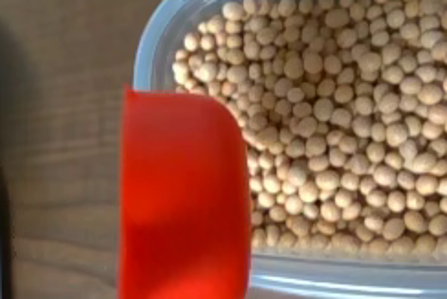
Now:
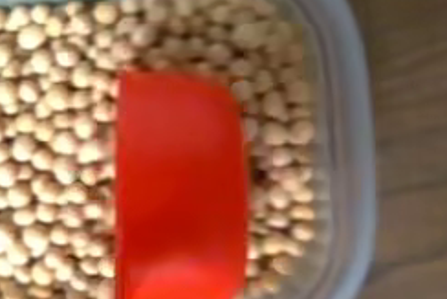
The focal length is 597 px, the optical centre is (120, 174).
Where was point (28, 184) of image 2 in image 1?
[324, 137]
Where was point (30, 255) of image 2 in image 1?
[319, 197]
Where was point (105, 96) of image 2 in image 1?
[401, 65]
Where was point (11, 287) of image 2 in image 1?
[299, 222]
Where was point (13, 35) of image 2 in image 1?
[320, 18]
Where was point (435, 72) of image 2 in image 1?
out of view
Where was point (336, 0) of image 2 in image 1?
out of view
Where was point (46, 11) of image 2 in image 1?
out of view
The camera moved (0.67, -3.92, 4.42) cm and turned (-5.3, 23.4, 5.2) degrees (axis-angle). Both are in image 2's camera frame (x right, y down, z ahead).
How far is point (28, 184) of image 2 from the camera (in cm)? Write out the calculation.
In image 1: (324, 137)
Lens distortion: small
Without the rotation = (324, 137) rotated by (5.3, -23.4, -5.2) degrees = (67, 77)
Shift in y = 77 − 184 = -107 px
Pixels from centre = 77 − 174 = -97 px
Depth = (focal length × move down − pixels from centre × move ahead) / shift = (597 × (-3.92) − (-97) × 4.42) / (-107) = (-2340.24 − (-428.74)) / (-107) = -1911.5 / (-107) = 17.9 cm
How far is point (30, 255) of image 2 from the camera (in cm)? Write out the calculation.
In image 1: (319, 197)
Lens distortion: small
Without the rotation = (319, 197) rotated by (5.3, -23.4, -5.2) degrees = (67, 135)
Shift in y = 135 − 255 = -120 px
Pixels from centre = 135 − 174 = -39 px
Depth = (focal length × move down − pixels from centre × move ahead) / shift = (597 × (-3.92) − (-39) × 4.42) / (-120) = (-2340.24 − (-172.38)) / (-120) = -2167.86 / (-120) = 18.1 cm
